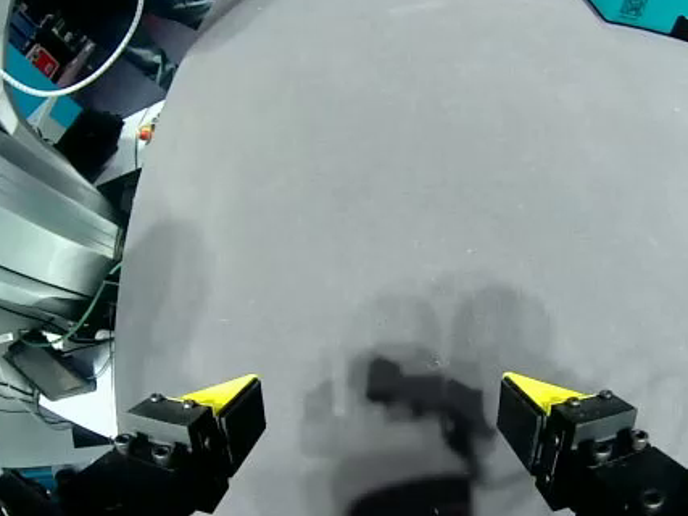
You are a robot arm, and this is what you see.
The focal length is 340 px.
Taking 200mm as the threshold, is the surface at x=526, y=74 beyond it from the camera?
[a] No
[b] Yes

b

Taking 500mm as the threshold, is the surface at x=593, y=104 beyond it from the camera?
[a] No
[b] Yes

a

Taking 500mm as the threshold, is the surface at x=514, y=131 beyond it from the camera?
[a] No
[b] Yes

a

